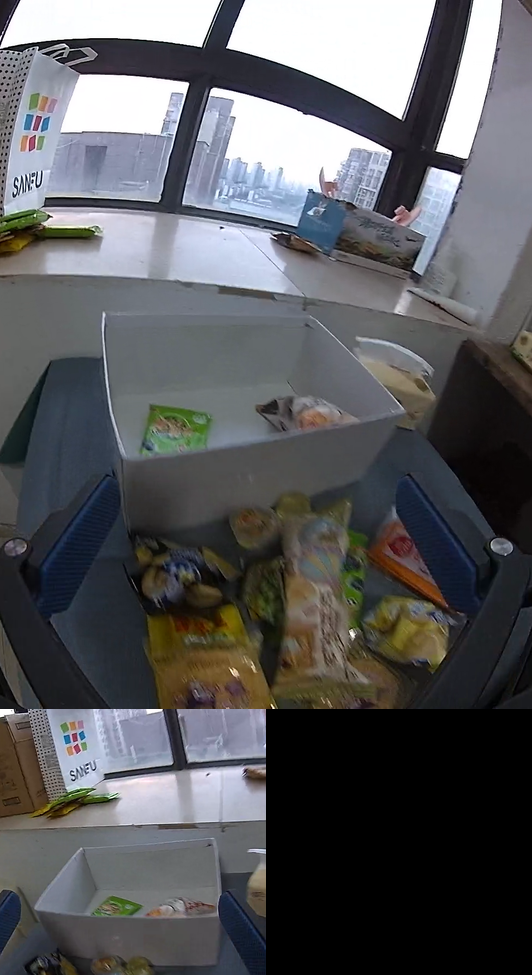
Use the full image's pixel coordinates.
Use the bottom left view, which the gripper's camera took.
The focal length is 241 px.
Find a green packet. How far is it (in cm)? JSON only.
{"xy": [115, 906], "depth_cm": 47.7}
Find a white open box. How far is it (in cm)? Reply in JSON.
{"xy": [133, 937], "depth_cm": 31.8}
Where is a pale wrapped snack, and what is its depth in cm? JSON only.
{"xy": [178, 908], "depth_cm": 33.3}
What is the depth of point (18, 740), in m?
0.804
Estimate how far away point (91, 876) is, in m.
0.556
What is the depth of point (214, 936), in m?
0.278
